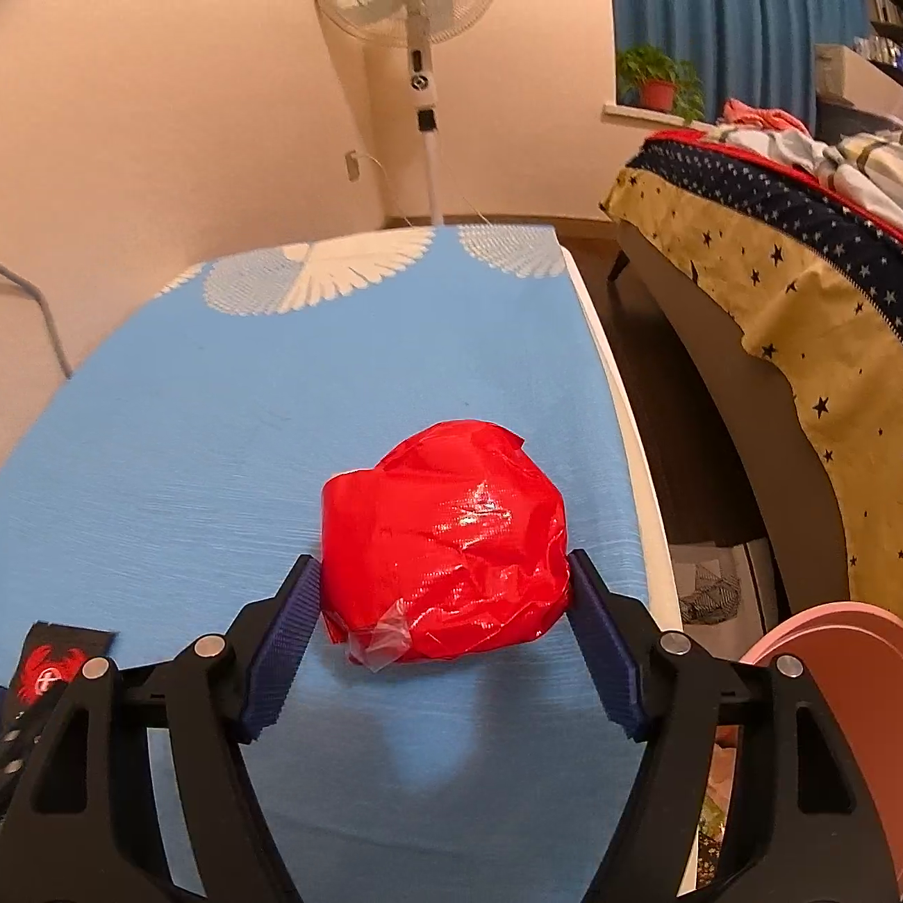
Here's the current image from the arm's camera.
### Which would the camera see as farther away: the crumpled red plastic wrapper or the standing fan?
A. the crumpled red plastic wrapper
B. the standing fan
B. the standing fan

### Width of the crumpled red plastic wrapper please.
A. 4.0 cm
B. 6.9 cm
B. 6.9 cm

